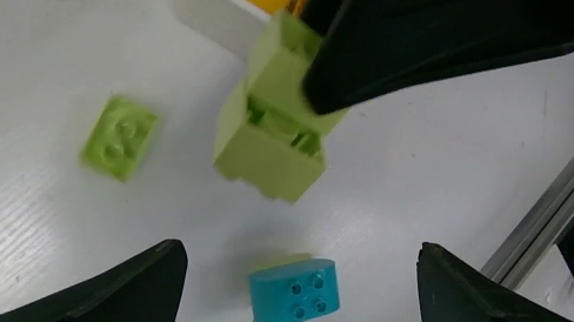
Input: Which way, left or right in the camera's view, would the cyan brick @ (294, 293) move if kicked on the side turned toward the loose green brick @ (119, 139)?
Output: right
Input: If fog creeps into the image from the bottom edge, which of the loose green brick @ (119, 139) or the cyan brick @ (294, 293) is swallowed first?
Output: the cyan brick
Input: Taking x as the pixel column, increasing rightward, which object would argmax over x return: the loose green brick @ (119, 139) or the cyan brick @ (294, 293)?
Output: the cyan brick
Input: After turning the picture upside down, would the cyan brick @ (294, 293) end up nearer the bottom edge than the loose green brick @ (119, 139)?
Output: no
